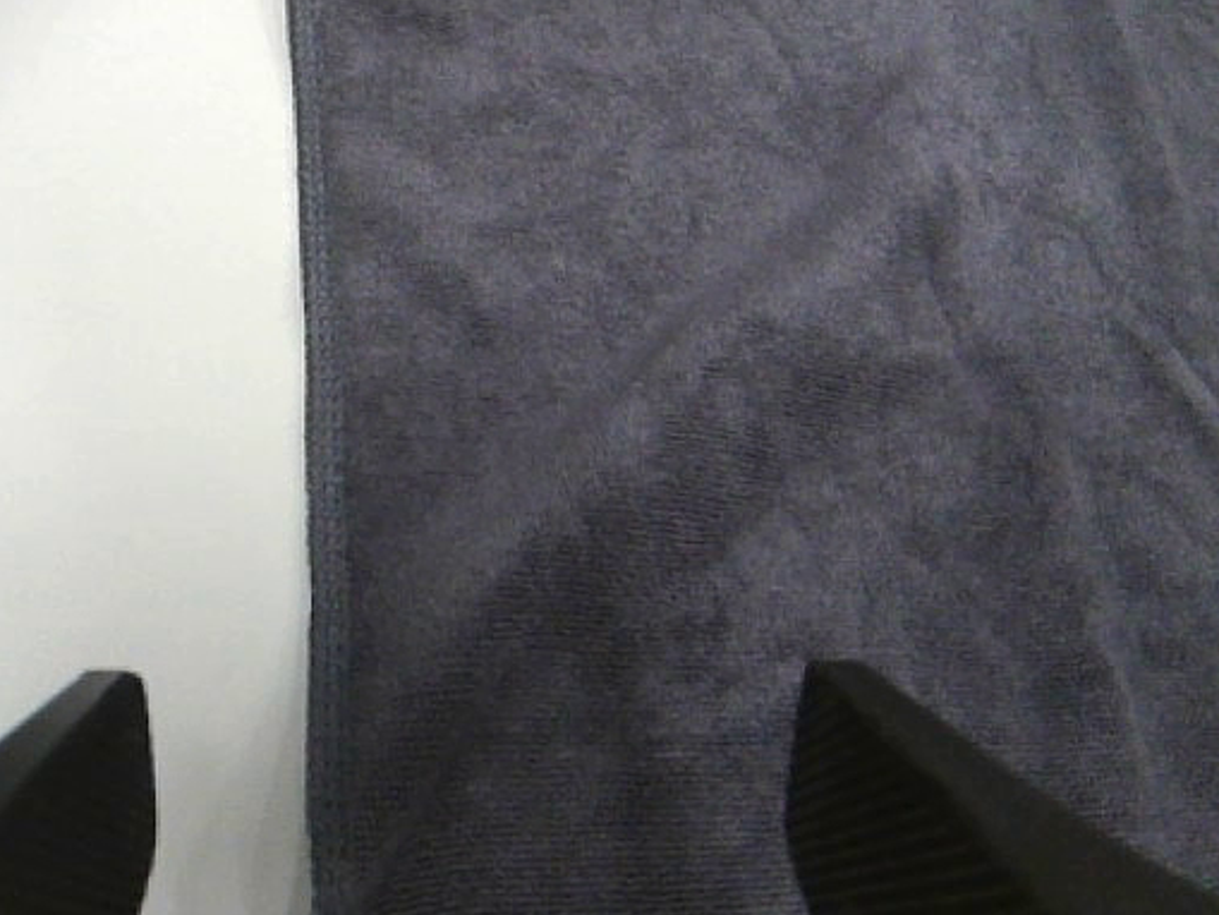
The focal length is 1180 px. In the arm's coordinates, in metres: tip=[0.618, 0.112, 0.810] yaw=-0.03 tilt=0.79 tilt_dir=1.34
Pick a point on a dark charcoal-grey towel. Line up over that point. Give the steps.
Dark charcoal-grey towel: at (774, 271)
Spot straight below the gripper: (357, 825)
Offset right in the picture ~ 0.086 m
Offset up in the picture ~ 0.118 m
Picture right, in the arm's axes = (cos(yaw), sin(yaw)) = (cos(-0.03), sin(-0.03)) = (1.000, -0.030)
Picture up, in the arm's axes = (-sin(yaw), cos(yaw)) = (0.030, 1.000)
Move = offset right * picture right + offset up * picture up = 0.086 * (1.000, -0.030) + 0.118 * (0.030, 1.000) = (0.090, 0.115) m
New position = tip + move = (0.618, 0.112) + (0.090, 0.115) = (0.708, 0.227) m
Distance to move = sqrt(0.090**2 + 0.115**2) = 0.146 m
Lined up before moving (within 0.02 m)? 0.146 >= 0.02, so no
